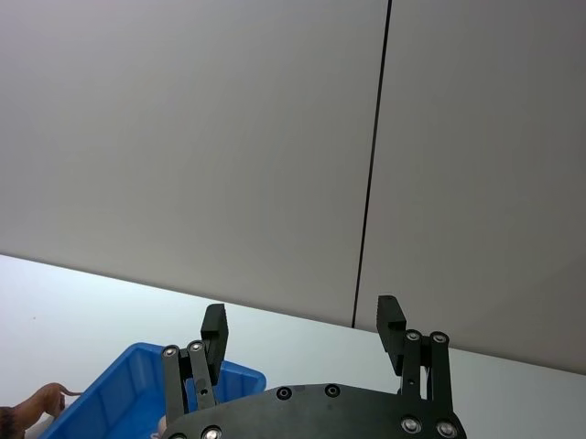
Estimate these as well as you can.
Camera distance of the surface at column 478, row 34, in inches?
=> 15.9
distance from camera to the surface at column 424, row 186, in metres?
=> 0.479
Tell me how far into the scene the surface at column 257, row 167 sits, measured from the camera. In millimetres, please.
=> 542
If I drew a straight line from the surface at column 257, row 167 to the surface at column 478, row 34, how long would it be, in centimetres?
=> 32.4
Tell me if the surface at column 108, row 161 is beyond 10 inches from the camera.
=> yes
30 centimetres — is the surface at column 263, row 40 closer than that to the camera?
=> no
